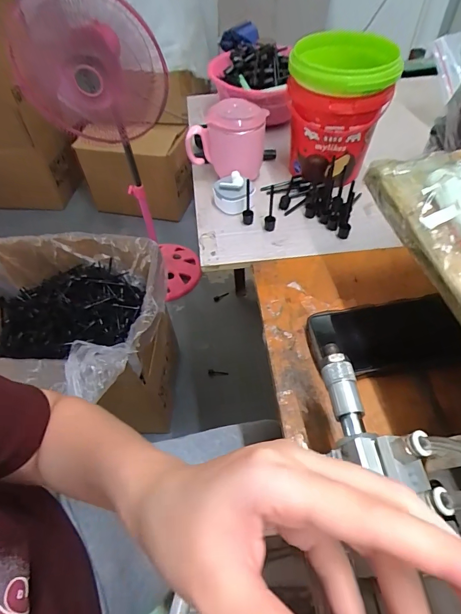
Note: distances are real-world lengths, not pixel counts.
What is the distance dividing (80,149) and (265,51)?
1164 millimetres

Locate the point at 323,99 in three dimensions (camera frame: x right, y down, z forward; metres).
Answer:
(0.112, -0.249, 0.455)

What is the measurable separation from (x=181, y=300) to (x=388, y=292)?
101.5cm

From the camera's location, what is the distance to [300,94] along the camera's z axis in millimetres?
470

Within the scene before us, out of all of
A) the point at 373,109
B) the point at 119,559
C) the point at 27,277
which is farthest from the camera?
the point at 27,277

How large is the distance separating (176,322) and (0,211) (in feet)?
3.95

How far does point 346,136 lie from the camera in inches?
18.93

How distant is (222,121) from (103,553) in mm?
535

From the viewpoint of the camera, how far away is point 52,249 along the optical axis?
3.089ft

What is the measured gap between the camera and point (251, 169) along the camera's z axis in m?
0.55

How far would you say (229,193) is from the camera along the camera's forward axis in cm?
50.7

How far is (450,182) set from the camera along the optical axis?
0.29 meters

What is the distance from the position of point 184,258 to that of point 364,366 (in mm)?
1184

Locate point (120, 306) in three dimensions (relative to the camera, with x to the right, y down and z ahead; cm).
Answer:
(-27.4, 0.0, 90.6)

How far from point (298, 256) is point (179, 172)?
1.17 m

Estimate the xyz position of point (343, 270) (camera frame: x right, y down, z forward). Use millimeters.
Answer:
(135, -43, 435)

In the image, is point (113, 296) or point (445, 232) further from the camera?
point (113, 296)

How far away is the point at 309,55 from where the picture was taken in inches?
19.18

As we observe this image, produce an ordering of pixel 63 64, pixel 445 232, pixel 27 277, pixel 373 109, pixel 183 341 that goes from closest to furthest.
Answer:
pixel 445 232 < pixel 373 109 < pixel 63 64 < pixel 27 277 < pixel 183 341

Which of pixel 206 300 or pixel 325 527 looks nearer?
pixel 325 527

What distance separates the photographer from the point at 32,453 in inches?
10.76

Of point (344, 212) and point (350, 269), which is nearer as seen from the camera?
point (350, 269)

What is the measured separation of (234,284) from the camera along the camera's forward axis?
1376mm
